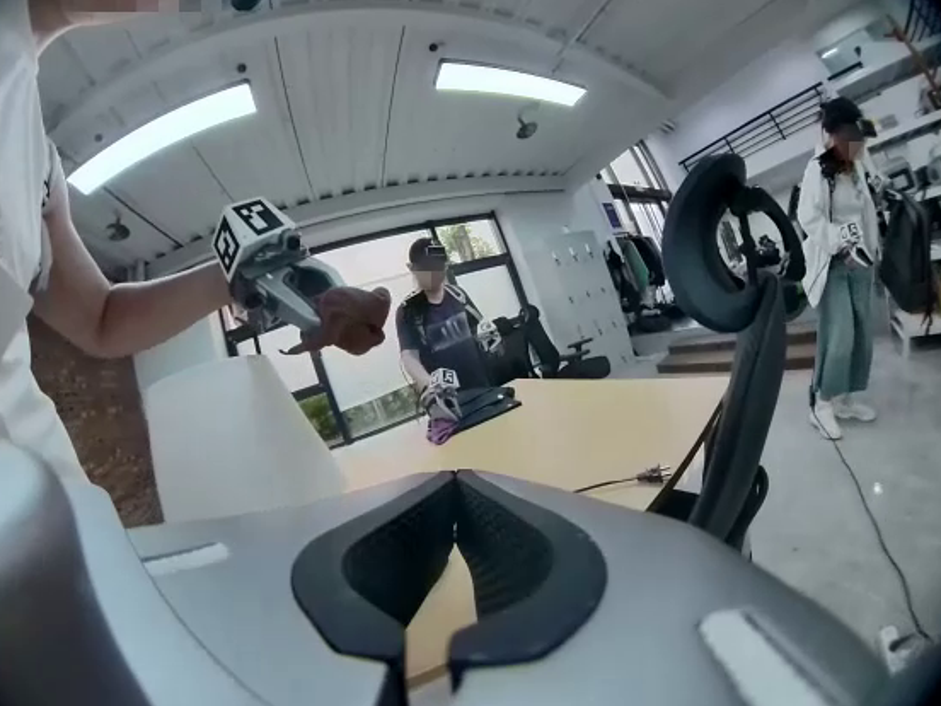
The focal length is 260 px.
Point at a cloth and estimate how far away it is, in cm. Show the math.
Position in the image: (352, 312)
Edges: (336, 346), (337, 288)
Size in the image = √((337 - 336)² + (346 - 288)²) = 58 px
True size ≈ 6.2 cm
Depth = focal length · true size / size in the image = 260 · 6.2 / 58 = 27.8 cm
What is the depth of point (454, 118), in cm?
187.0
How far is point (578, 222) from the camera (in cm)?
353.2
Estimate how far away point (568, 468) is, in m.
0.452
